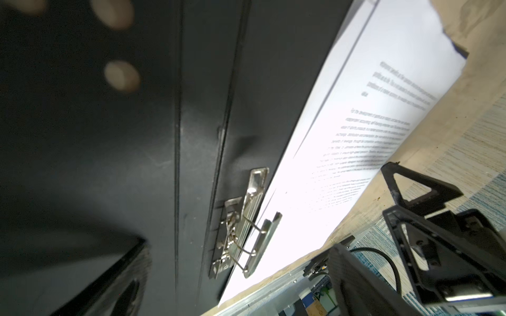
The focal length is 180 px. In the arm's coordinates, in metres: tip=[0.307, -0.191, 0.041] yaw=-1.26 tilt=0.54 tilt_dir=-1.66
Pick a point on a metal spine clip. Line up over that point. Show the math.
Metal spine clip: at (239, 213)
Spot straight below the gripper: (222, 214)
Error right in the image ≈ 0.012 m
Error up in the image ≈ -0.007 m
Image right, in the arm's axes = (cos(yaw), sin(yaw)) = (cos(-1.26), sin(-1.26)) = (0.306, -0.952)
Image up, in the arm's axes = (-sin(yaw), cos(yaw)) = (0.952, 0.306)
Move = error right · image right + error up · image up = 0.012 · (0.306, -0.952) + (-0.007) · (0.952, 0.306) = (-0.003, -0.014) m
Target = tip + move = (0.307, -0.191) + (-0.003, -0.014) = (0.304, -0.205) m
Distance to move = √((-0.003)² + (-0.014)²) = 0.014 m
Lined up to begin with (within 0.02 m)? 0.014 < 0.02, so yes
